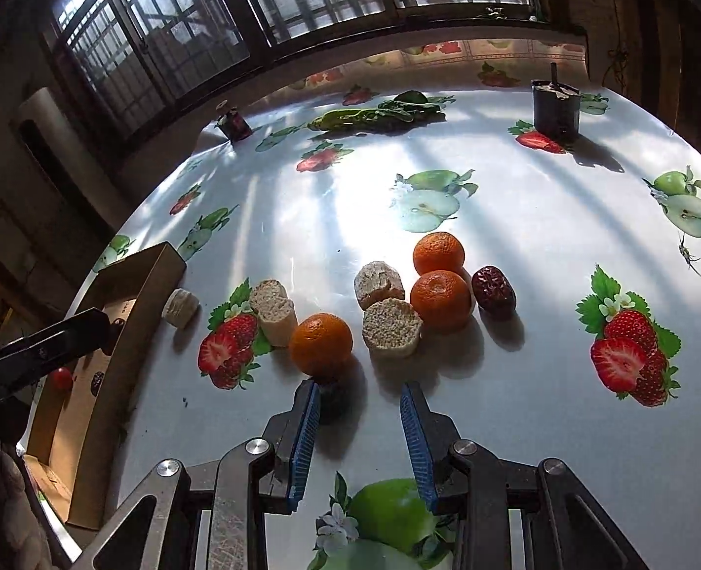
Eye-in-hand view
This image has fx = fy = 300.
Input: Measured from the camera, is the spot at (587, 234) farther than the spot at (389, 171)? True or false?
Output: false
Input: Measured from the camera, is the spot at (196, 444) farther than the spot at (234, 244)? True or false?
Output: false
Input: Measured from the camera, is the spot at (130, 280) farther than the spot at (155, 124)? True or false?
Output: false
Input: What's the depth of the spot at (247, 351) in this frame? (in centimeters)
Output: 19.9 centimetres.
